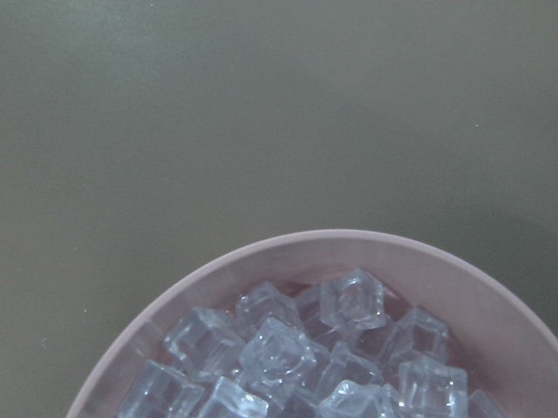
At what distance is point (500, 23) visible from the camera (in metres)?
0.31

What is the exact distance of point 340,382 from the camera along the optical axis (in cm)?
17.6

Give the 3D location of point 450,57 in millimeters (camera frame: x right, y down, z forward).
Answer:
(124, -113, 295)

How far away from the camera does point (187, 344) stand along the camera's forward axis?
16.7 centimetres

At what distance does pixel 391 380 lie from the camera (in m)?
0.18

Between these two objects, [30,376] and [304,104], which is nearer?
[30,376]

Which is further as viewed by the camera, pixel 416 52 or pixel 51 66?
pixel 416 52

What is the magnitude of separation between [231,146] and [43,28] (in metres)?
0.15

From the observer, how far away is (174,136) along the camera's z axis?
0.26 metres

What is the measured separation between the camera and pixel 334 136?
10.63 inches

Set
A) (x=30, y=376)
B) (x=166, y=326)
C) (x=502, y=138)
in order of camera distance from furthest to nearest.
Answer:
(x=502, y=138) > (x=30, y=376) > (x=166, y=326)

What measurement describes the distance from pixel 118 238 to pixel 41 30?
0.15m

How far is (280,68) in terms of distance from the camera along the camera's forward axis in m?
0.28

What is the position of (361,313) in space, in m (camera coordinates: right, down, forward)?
(0.036, 0.045, 0.180)

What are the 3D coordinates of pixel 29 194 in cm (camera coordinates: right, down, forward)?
(-14.8, -1.0, 23.9)

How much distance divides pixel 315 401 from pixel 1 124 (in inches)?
9.49

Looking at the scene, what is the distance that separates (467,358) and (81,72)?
0.27m

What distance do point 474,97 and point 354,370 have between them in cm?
21.5

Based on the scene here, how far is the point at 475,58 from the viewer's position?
29.7 cm

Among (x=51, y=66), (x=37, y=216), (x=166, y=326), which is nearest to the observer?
(x=166, y=326)

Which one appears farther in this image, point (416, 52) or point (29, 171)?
point (416, 52)

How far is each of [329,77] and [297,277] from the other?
156 mm

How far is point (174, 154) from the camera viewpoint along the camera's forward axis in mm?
255
